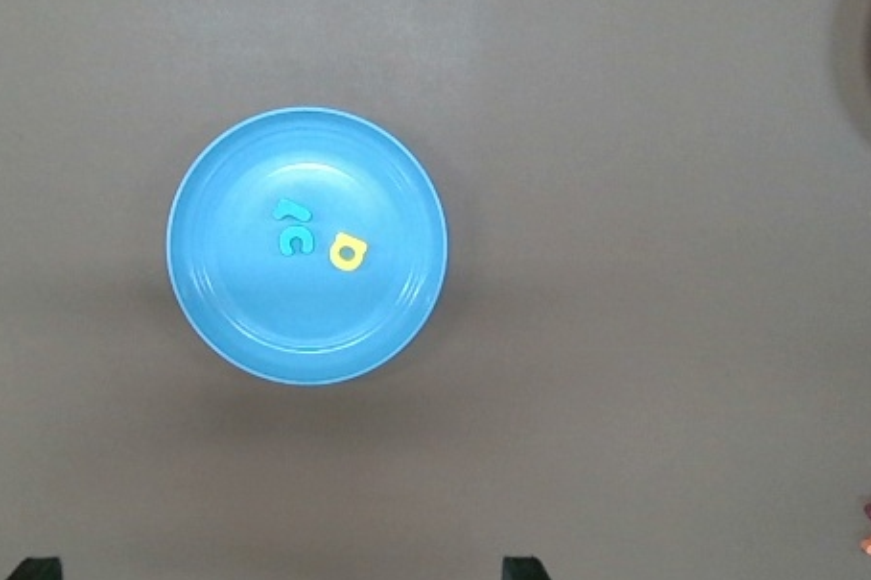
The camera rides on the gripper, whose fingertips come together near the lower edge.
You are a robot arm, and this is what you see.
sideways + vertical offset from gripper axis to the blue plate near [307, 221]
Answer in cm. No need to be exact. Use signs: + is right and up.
-1, 8
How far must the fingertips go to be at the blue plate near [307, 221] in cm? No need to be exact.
39
